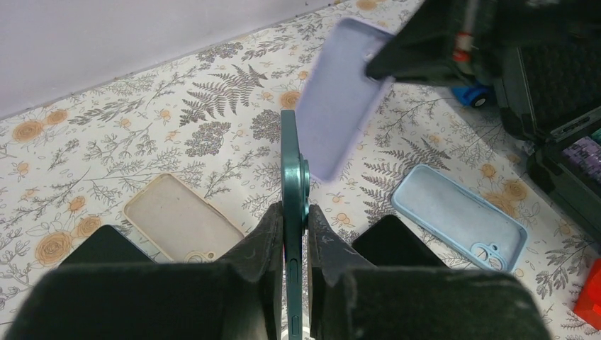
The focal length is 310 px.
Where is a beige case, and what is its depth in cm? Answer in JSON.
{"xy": [191, 231], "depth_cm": 35.6}
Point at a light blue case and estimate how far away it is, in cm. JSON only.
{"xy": [476, 229], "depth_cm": 36.1}
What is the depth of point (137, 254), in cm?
33.8
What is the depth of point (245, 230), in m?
0.362
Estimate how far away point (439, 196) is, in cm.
38.2
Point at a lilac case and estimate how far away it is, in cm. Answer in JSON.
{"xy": [343, 95], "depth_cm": 28.9}
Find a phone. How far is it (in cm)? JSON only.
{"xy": [389, 244], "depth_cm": 34.8}
